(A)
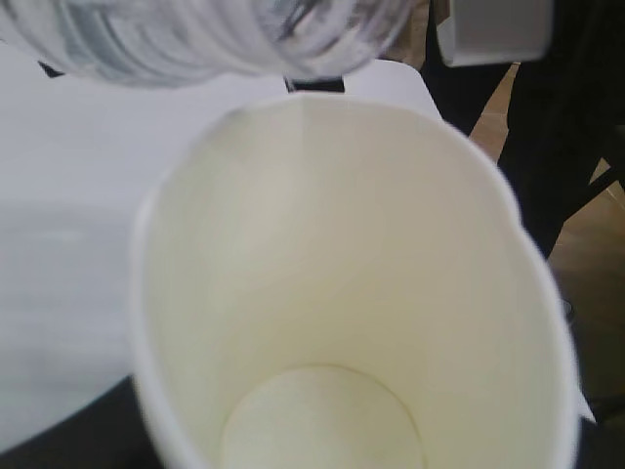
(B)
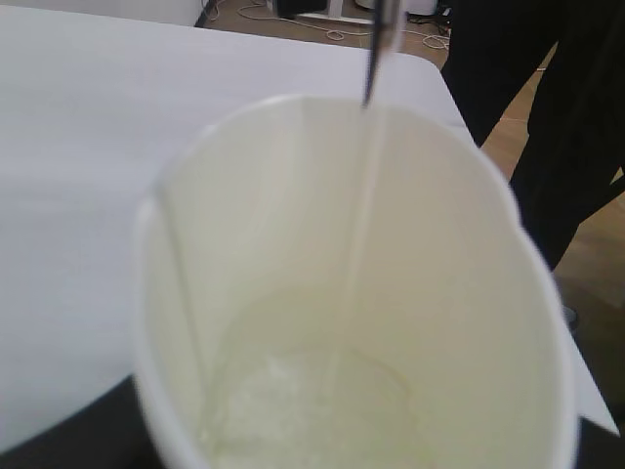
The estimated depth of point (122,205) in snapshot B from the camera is 24.2 centimeters.
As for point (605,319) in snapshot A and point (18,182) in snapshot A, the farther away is point (605,319) in snapshot A.
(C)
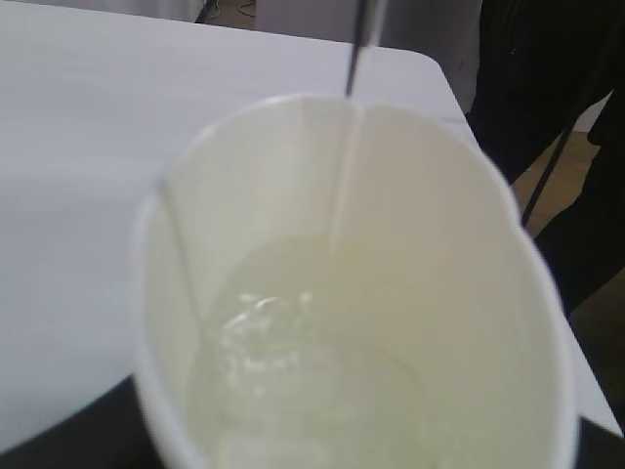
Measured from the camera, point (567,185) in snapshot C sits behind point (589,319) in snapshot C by 32.1 centimeters.
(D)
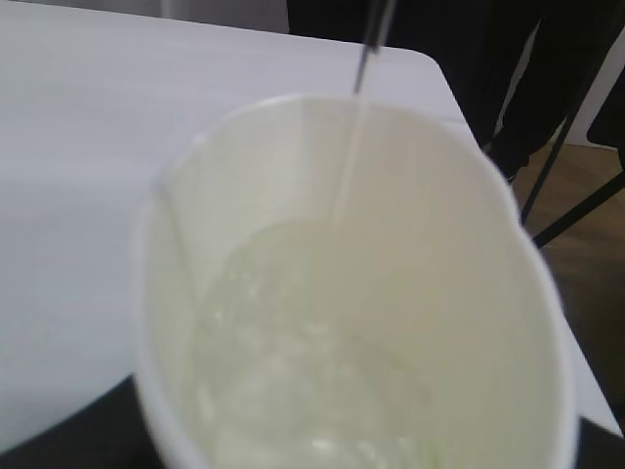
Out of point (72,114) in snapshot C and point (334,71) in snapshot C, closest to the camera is point (72,114) in snapshot C.
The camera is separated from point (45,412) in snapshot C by 15.8 centimeters.
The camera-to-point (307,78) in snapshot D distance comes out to 37.5 centimeters.
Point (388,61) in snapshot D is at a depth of 42.2 centimeters.
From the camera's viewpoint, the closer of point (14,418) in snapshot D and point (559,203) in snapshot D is point (14,418) in snapshot D.
